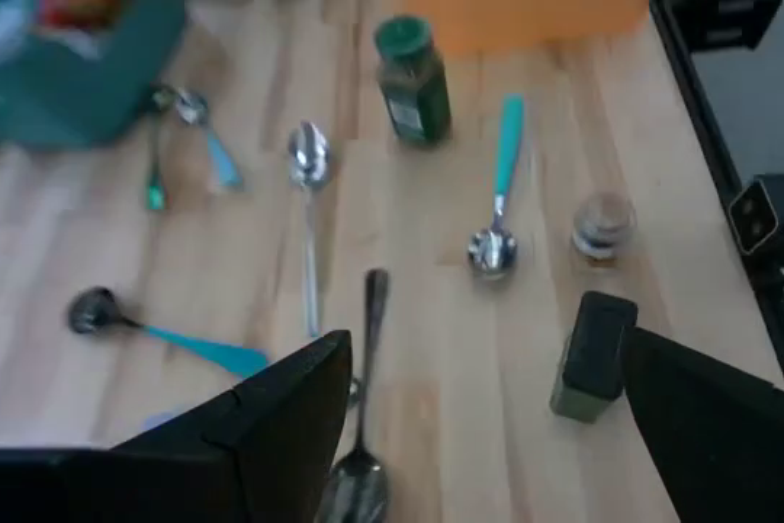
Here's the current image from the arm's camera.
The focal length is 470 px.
**Question:** So is the dark green container located at (413,71) left of the fingers, or right of them?
**Answer:** left

**Question:** in the cam frame, jaws up or down toward the dark green container located at (413,71)
**Answer:** up

